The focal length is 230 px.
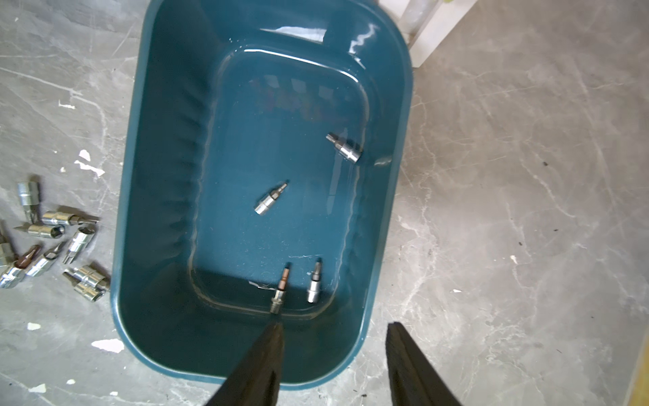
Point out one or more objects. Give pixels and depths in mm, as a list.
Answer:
- storage box [365,35]: 160 mm

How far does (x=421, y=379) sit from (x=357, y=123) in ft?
0.60

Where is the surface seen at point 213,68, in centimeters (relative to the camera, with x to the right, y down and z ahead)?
(-9.9, -10.5, 18.9)

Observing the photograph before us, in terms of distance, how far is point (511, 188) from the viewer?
9.14 inches

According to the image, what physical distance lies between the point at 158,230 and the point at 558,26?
0.40 metres

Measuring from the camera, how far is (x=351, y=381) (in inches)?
9.14

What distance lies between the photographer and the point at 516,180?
9.13 inches

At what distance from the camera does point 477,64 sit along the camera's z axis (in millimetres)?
220

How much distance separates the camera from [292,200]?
0.21 meters

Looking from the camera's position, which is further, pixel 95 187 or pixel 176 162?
pixel 95 187

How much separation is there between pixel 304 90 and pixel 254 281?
168 mm

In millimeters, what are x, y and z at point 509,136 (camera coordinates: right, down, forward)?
(177, -62, 228)

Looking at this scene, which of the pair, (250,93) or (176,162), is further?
(250,93)

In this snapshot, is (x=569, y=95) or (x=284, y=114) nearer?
(x=284, y=114)

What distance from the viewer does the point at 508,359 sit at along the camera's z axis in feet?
0.81

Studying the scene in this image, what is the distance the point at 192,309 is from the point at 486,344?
0.960 ft

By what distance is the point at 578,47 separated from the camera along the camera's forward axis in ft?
0.75

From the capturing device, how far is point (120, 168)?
0.20 m
